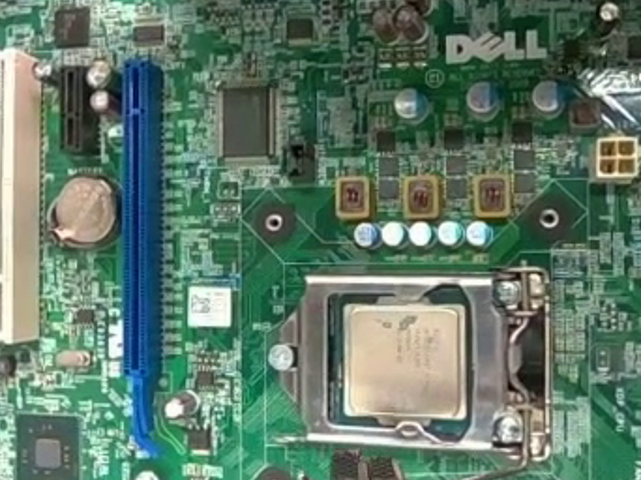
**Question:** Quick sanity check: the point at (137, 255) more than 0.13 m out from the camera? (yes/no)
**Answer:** Yes.

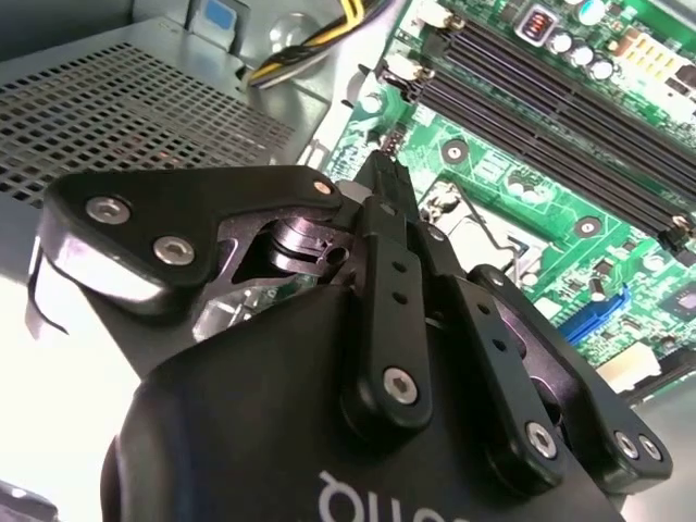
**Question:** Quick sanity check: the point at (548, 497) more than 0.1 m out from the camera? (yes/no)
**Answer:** No.

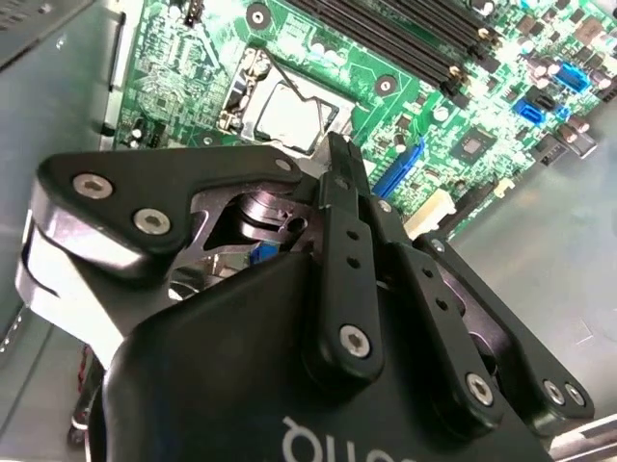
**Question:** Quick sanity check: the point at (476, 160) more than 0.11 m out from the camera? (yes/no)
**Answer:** Yes.

